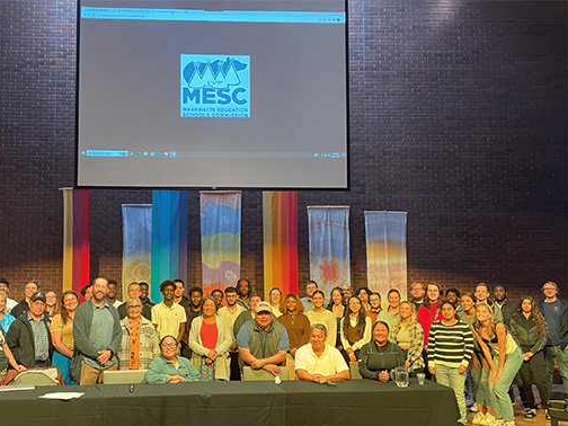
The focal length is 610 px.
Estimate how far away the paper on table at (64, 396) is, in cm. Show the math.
Endpoints: (39, 396), (82, 396)
Actual size ≈ 30.1 cm
Apparent size = 82 - 39 = 43 px
Distance from the camera = focal length * actual size / apparent size = 610 * 30.1 / 43 = 427.0 cm
